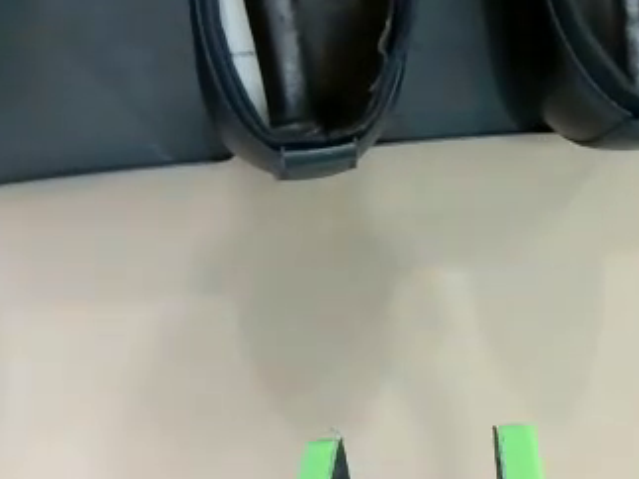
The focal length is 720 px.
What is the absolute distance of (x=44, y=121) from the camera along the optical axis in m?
0.304

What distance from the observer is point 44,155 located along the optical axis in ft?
1.009

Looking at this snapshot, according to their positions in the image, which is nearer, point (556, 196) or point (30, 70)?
point (30, 70)

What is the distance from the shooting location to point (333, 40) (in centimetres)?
25.6

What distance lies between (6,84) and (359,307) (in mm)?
207

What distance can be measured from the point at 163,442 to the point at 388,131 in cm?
20.5

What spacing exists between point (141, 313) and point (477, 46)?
21.6 cm

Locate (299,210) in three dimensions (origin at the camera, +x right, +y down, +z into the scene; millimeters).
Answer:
(-10, -15, 372)

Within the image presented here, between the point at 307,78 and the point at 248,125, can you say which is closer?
the point at 248,125

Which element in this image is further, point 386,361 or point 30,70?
point 386,361

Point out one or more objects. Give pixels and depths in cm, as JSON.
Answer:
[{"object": "stand", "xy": [56, 8], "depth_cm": 28.9}]

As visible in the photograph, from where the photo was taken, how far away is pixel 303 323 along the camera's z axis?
374 millimetres

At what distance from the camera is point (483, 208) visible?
373mm

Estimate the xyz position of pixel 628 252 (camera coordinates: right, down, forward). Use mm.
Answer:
(171, 6, 375)

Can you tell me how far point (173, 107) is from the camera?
0.999ft

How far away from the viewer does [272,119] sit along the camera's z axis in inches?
10.30

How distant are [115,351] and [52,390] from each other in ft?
0.147

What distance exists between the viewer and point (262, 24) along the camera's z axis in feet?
0.848
